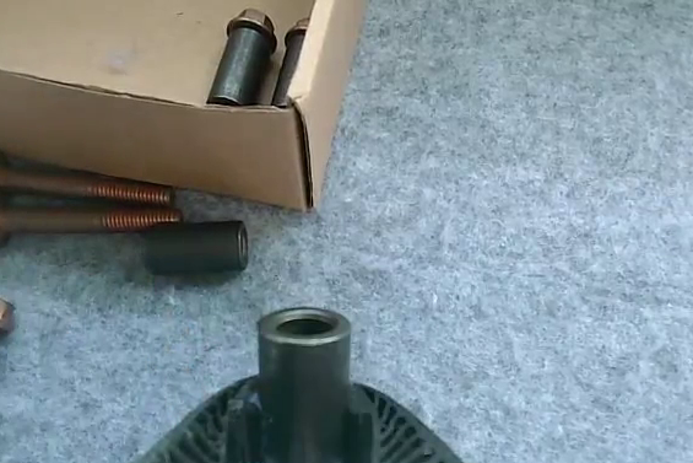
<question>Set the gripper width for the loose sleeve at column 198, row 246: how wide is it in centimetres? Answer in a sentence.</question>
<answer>The real-world width of the loose sleeve at column 198, row 246 is close to 1.8 cm.</answer>
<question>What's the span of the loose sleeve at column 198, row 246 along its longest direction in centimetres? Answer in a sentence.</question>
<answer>Measured along its longest side, the loose sleeve at column 198, row 246 is about 3.7 cm.</answer>
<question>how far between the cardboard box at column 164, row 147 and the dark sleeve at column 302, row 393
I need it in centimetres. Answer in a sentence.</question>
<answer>The 3D distance between the cardboard box and the dark sleeve at column 302, row 393 comes to 11.0 cm.</answer>
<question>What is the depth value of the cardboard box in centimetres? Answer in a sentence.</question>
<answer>The z-distance from the camera to the cardboard box is 17.8 cm.</answer>
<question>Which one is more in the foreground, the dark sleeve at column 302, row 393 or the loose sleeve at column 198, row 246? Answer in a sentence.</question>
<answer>Comparing the dark sleeve at column 302, row 393 with the loose sleeve at column 198, row 246, the nearer to the camera is the dark sleeve.</answer>
